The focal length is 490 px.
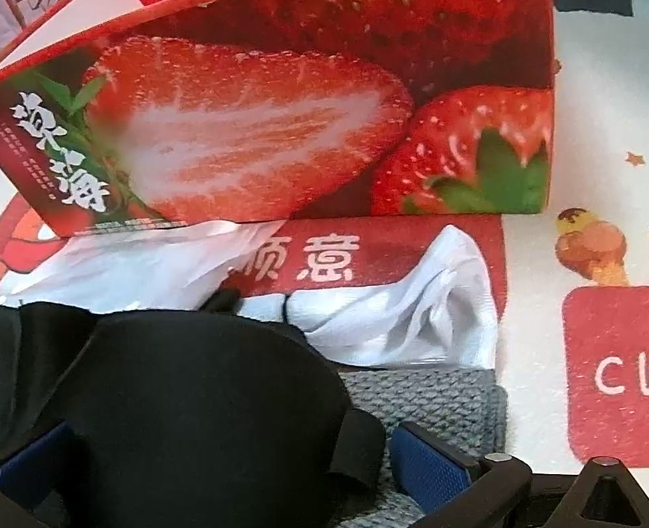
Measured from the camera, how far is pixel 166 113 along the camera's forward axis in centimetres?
21.3

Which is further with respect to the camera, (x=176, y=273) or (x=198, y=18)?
(x=176, y=273)

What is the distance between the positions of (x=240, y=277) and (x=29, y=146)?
14.3 centimetres

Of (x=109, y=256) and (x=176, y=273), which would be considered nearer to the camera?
(x=176, y=273)

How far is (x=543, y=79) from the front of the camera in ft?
0.56

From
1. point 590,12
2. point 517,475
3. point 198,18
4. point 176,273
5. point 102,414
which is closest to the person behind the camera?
point 517,475

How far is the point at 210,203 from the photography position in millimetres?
258

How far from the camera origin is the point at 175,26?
0.576ft

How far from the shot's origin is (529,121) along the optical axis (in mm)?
185

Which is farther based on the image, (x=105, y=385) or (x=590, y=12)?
(x=590, y=12)

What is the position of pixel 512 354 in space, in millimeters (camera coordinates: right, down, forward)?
(75, 33, 183)

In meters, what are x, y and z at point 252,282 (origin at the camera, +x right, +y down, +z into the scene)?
(-0.035, 0.009, 0.239)

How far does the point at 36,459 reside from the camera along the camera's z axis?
95mm

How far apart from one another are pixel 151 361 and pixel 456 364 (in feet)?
0.34

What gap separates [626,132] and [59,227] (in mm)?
363

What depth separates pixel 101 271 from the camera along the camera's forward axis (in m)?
0.27

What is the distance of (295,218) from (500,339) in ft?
0.40

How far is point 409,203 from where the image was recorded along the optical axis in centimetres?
23.5

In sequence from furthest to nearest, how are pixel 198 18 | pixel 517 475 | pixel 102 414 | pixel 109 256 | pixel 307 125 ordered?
1. pixel 109 256
2. pixel 307 125
3. pixel 198 18
4. pixel 102 414
5. pixel 517 475

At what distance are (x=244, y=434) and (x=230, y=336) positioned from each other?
1.20 inches

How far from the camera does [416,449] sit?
0.12 m

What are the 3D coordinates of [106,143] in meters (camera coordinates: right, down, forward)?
(-0.109, -0.064, 0.232)

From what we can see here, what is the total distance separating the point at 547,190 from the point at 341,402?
0.14 metres
